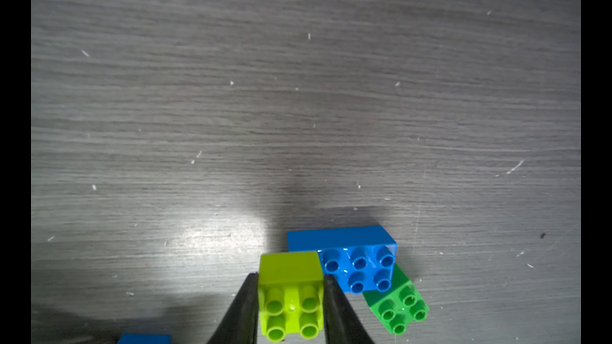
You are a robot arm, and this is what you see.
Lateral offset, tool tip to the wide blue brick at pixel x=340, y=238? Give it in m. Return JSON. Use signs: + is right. {"right_m": 0.025}
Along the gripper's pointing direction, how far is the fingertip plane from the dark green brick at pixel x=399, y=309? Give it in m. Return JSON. {"value_m": 0.014}
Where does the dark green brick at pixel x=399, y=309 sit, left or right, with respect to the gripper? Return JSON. {"value": "right"}
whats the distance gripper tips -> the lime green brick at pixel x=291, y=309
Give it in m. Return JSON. {"value_m": 0.011}
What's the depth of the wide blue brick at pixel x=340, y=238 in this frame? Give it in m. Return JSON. {"value_m": 0.115}
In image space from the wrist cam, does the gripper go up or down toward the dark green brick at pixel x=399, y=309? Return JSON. {"value": "down"}
